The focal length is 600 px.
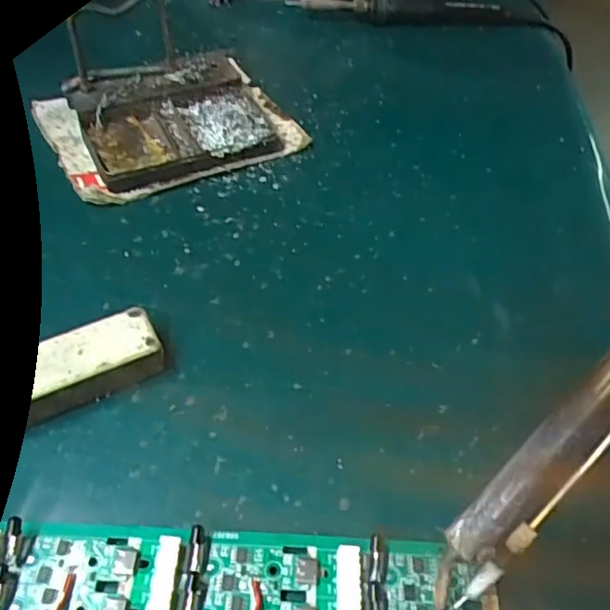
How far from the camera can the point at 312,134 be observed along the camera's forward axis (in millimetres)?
401

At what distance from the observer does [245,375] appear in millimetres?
274

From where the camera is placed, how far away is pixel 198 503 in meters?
0.232

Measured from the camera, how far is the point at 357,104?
0.430 meters

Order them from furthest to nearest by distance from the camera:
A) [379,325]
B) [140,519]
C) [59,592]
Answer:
[379,325], [140,519], [59,592]

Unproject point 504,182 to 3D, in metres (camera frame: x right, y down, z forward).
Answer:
(0.126, -0.078, 0.379)

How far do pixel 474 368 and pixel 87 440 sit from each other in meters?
0.173

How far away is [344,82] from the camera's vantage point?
449 millimetres

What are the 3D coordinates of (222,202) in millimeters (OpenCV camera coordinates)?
(-48, -60, 353)

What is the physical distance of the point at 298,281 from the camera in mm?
315

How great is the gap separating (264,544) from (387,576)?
0.045 meters

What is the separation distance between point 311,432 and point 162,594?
8.6 centimetres

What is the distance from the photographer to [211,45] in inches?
19.15

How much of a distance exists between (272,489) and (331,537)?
3.1 centimetres

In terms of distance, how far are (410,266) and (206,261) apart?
0.110 meters

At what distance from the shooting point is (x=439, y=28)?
0.515 meters

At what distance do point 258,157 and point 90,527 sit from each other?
238 millimetres

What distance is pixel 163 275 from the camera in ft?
1.025

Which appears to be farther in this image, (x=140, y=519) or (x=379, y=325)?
(x=379, y=325)

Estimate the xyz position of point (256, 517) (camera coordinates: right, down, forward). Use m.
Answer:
(-0.019, 0.081, 0.230)

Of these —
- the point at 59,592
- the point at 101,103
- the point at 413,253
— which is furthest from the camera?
the point at 101,103

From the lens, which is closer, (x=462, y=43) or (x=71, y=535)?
(x=71, y=535)
